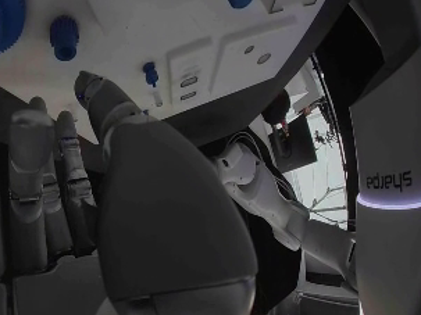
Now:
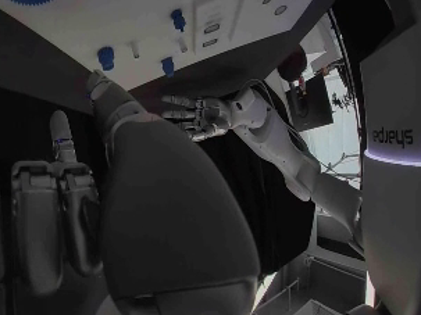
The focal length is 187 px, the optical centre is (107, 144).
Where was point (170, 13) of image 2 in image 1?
[141, 66]
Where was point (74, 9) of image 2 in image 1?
[31, 61]
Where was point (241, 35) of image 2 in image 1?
[221, 86]
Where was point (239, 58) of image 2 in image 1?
[221, 109]
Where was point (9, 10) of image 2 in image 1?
out of view
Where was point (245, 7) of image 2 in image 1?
[225, 58]
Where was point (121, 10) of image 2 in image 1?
[84, 63]
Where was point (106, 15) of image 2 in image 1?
[68, 69]
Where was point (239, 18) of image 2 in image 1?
[219, 70]
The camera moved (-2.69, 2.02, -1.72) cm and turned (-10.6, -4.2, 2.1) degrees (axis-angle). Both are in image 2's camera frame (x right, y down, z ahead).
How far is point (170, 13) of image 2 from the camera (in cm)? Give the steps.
In image 1: (141, 66)
Lens distortion: too large to triangulate
Depth ≈ 19.1 cm
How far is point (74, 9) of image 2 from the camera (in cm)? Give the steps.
In image 1: (31, 61)
Lens distortion: too large to triangulate
Depth ≈ 15.9 cm
